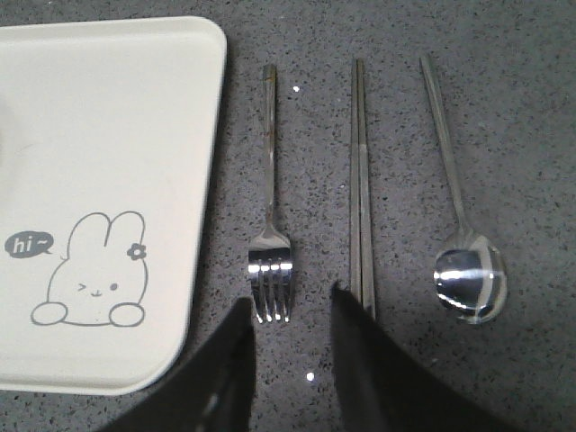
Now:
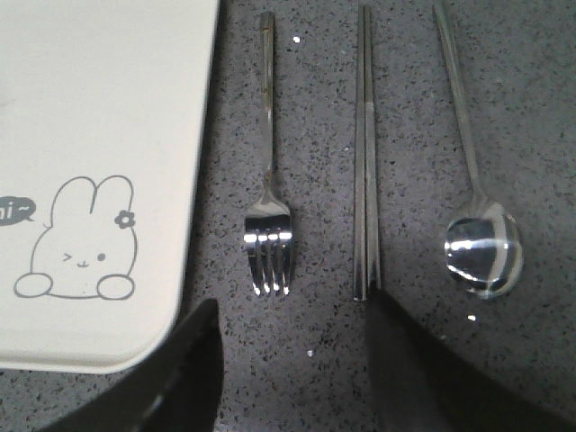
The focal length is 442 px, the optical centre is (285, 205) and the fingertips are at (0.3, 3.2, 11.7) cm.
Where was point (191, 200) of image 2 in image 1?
[198, 233]
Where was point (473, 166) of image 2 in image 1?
[459, 201]
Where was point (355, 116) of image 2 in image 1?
[350, 157]
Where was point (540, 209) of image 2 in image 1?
[522, 241]
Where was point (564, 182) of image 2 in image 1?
[543, 216]
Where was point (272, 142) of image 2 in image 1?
[273, 180]
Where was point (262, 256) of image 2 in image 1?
[264, 286]
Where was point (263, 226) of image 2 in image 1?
[265, 257]
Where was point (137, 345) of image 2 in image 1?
[146, 368]
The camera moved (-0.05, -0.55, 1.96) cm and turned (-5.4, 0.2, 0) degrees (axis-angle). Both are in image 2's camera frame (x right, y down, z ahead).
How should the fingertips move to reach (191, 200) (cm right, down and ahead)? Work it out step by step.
Same point in image 1: (198, 233)
Lens distortion: small, but the point shifts too little to triangulate reliably
Estimated depth ≈ 23.6 cm
Right of the camera = (x - centre x) × depth / focal length = (191 - 285) × 23.6 / 442 = -5.0 cm
Down from the camera = (y - centre y) × depth / focal length = (200 - 205) × 23.6 / 442 = -0.3 cm
From the fingertips = (right, down, depth) - fingertips = (-5.0, -0.3, 23.6) - (0.3, 3.2, 11.7) = (-5.3, -3.5, 11.9) cm
Would the fingertips close on that exact spot? no
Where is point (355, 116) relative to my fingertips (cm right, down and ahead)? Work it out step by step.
Same point in image 1: (350, 157)
Lens distortion: small
With the camera's turn undone = (350, 157) rotated by (5.4, -0.2, 0) degrees = (349, 114)
Parallax in x = 349 - 355 = -6 px, too small to triangulate
Estimated depth ≈ 25.9 cm
Right of the camera = (x - centre x) × depth / focal length = (355 - 285) × 25.9 / 442 = 4.1 cm
Down from the camera = (y - centre y) × depth / focal length = (116 - 205) × 25.9 / 442 = -5.2 cm
From the fingertips = (right, down, depth) - fingertips = (4.1, -5.2, 25.9) - (0.3, 3.2, 11.7) = (3.8, -8.4, 14.2) cm
Would the fingertips close on that exact spot? no
